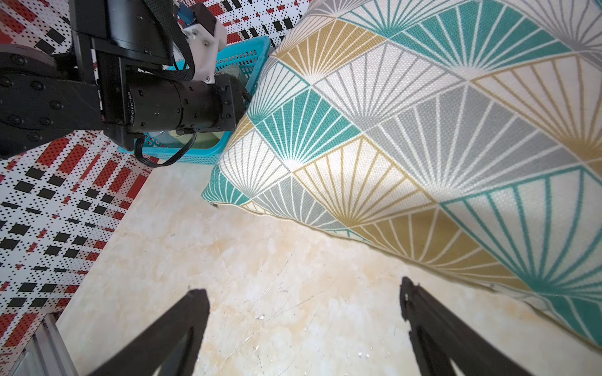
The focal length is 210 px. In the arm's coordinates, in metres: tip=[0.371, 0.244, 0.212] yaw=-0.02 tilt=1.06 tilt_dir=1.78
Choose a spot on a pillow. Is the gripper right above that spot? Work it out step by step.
Pillow: at (423, 129)
Where the gripper would land: (367, 318)
Gap right in the image ≈ 0.080 m
Gap up in the image ≈ 0.107 m
Image right, in the arm's axes = (cos(yaw), sin(yaw)) = (cos(-0.02), sin(-0.02)) = (1.000, -0.020)
Image up, in the arm's axes = (-sin(yaw), cos(yaw)) = (0.020, 1.000)
Move = gap right × image right + gap up × image up = 0.080 × (1.000, -0.020) + 0.107 × (0.020, 1.000) = (0.082, 0.105) m
Goal = tip + move = (0.371, 0.244) + (0.082, 0.105) = (0.453, 0.349) m
Length of the move = √(0.082² + 0.105²) = 0.133 m
Lined up (within 0.02 m)? 0.133 ≥ 0.02, so no
